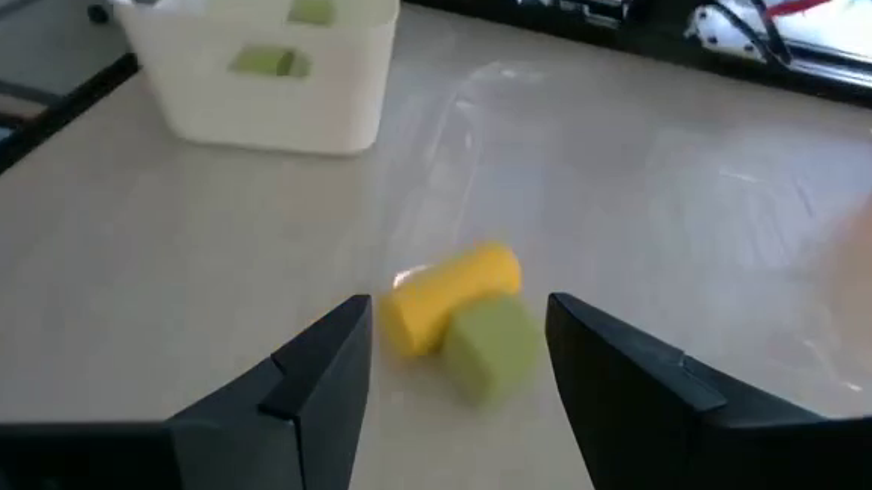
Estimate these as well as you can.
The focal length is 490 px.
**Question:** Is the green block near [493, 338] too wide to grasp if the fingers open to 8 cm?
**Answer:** no

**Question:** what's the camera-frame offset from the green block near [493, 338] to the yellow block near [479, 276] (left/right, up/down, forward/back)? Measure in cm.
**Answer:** left 0.3; up 2.2; forward 2.0

